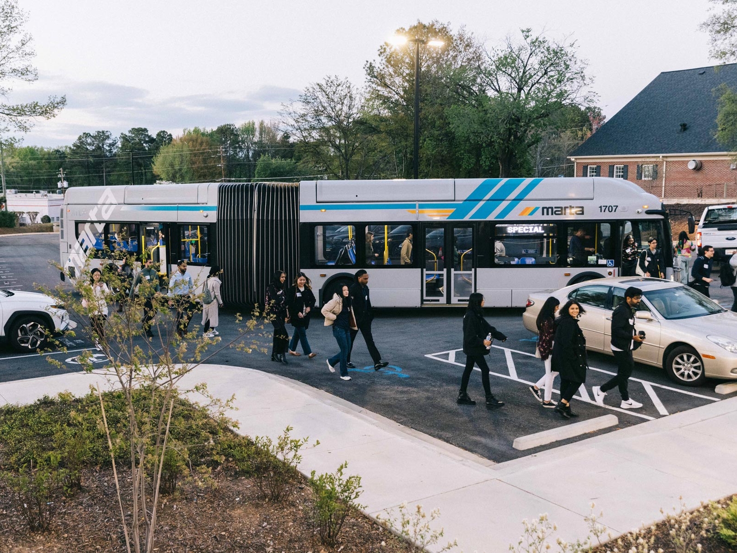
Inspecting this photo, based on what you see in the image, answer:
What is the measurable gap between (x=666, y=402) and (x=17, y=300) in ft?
39.8

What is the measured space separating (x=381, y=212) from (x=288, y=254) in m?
2.72

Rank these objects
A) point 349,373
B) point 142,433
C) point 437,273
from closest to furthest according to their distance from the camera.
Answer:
point 142,433, point 349,373, point 437,273

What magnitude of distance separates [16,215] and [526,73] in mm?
54125

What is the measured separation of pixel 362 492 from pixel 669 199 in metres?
46.6

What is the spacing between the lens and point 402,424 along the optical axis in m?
9.00

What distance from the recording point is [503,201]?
17.0 meters

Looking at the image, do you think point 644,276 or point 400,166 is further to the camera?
point 400,166

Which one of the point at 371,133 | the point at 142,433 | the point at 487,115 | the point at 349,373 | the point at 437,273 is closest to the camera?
the point at 142,433

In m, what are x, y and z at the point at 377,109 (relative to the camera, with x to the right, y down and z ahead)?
(0.68, -12.62, 49.94)

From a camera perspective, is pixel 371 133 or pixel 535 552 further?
pixel 371 133

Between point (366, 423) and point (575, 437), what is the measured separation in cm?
271

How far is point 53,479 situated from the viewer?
637 centimetres

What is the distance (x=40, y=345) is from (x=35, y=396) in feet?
13.2

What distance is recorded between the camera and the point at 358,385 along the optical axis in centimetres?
1095

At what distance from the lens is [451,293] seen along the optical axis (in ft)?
56.2

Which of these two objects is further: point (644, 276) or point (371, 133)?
point (371, 133)

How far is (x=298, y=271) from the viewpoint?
17469 mm

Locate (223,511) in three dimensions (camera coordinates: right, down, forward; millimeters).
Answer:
(-1333, 2164, 6078)

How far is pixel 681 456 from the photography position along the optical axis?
755 cm

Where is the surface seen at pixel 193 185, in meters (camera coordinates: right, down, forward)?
(-4.94, -2.56, 18.67)

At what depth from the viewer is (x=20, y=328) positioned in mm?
13445

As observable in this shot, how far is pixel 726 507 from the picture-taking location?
5.91 meters
